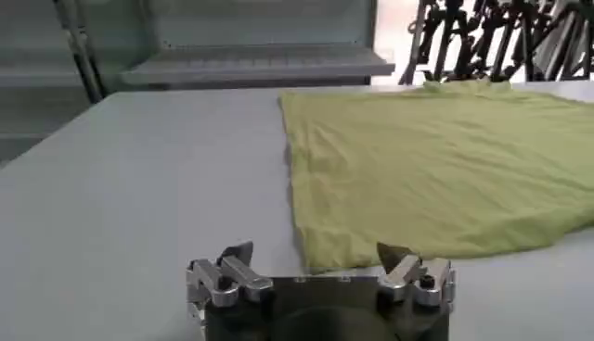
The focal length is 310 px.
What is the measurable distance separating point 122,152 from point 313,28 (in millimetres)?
1102

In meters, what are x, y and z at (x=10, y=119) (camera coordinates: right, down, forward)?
(-1.279, -0.247, 1.356)

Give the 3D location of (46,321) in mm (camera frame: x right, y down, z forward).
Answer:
(-160, 93, 194)

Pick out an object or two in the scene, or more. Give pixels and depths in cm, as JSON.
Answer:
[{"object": "shirt", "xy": [436, 166], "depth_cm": 35.1}]

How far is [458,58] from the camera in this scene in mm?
1059

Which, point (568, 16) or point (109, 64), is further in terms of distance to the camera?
point (568, 16)

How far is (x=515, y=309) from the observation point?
7.80 inches

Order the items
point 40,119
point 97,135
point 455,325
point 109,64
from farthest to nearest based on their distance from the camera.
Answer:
point 40,119, point 109,64, point 97,135, point 455,325

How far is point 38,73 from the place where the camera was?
3.212ft

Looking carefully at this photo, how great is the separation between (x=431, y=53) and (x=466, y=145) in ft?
3.47

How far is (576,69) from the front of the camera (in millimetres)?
1207

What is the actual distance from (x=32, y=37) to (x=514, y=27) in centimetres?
189.0

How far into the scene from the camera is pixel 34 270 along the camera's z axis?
8.99 inches

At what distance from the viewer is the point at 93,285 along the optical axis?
21.6 centimetres

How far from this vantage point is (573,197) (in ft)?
0.98

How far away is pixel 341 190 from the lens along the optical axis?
31.2cm

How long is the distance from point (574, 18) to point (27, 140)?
7.732ft

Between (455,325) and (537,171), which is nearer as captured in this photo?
(455,325)
